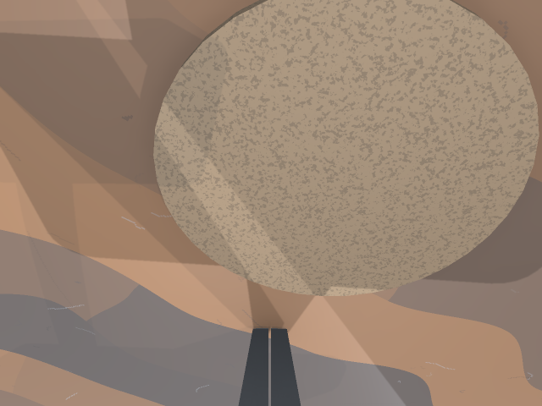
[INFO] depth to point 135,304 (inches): 6
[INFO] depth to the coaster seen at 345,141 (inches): 4
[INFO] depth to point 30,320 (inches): 6
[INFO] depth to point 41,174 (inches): 4
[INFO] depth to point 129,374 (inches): 7
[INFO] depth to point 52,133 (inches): 4
